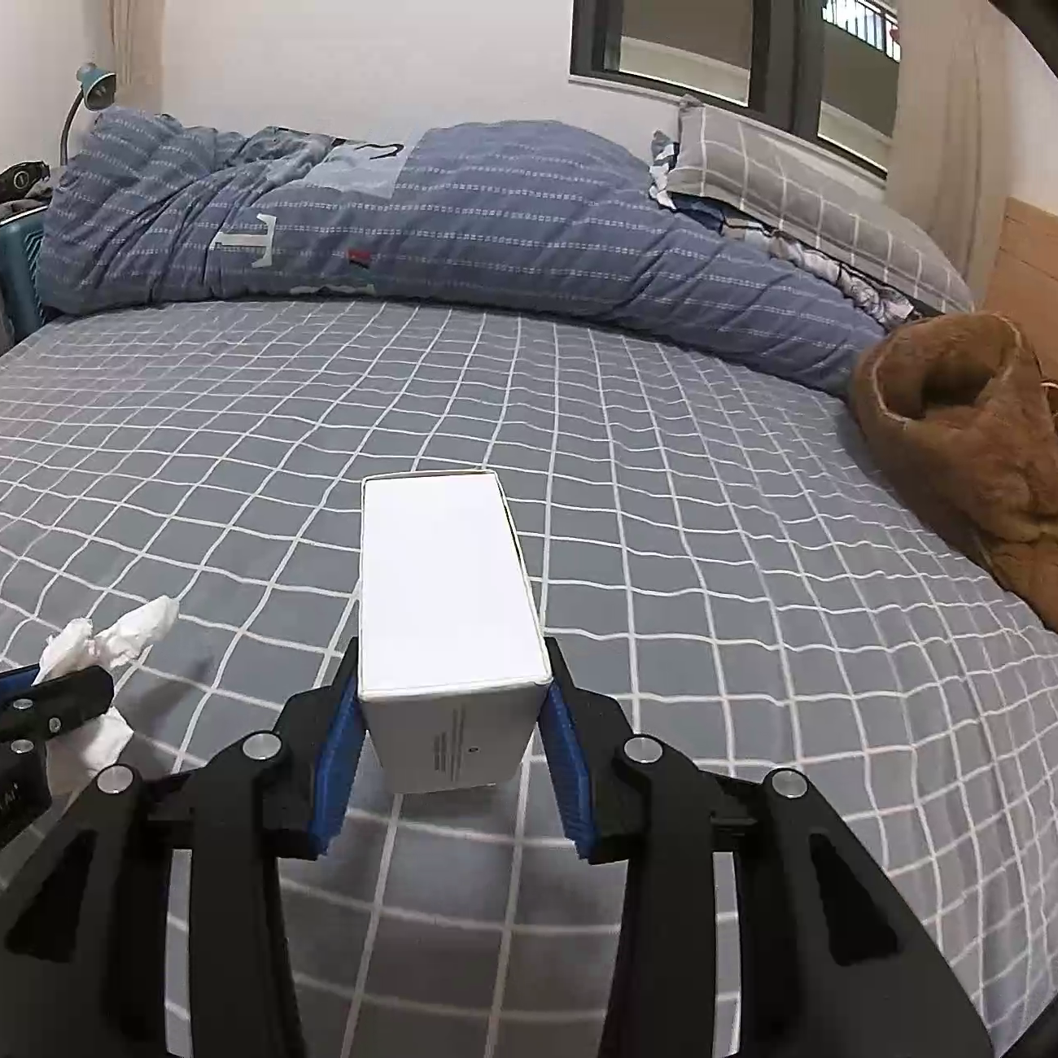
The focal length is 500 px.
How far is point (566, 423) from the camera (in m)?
0.438
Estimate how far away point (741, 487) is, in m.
0.378
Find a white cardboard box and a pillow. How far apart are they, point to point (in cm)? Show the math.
White cardboard box: pixel (445, 587), depth ≈ 11.2 cm
Pillow: pixel (810, 194), depth ≈ 50.8 cm
Offset in the image plane ≈ 78.3 cm
Depth offset = 50.8 - 11.2 = 39.6 cm
Distance = √(offset in the image plane² + depth offset²) = √(78.3² + 39.6²) = 87.7 cm
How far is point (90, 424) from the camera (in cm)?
40.3
